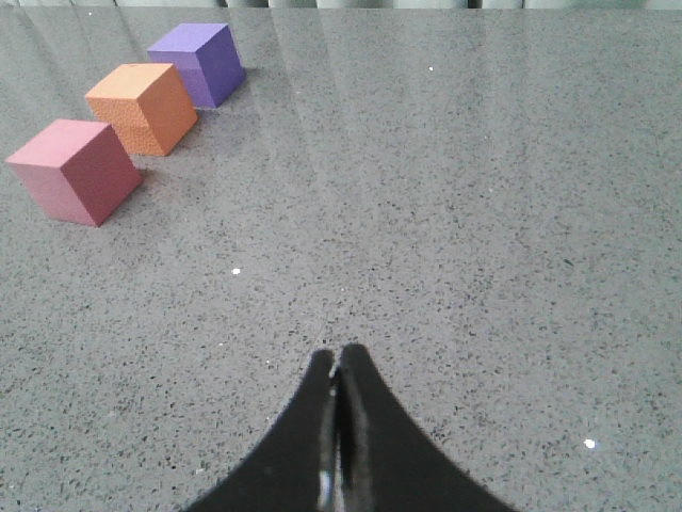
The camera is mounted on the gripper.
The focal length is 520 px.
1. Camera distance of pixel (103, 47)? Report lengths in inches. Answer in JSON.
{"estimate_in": 27.8}
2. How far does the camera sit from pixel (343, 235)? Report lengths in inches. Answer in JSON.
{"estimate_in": 14.5}
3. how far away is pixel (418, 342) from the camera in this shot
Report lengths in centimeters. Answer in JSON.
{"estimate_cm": 29.5}
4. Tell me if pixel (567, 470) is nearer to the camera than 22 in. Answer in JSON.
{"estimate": true}
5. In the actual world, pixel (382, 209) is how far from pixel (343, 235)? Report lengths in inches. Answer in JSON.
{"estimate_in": 1.4}
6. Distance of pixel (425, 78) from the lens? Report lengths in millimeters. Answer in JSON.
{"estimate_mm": 501}
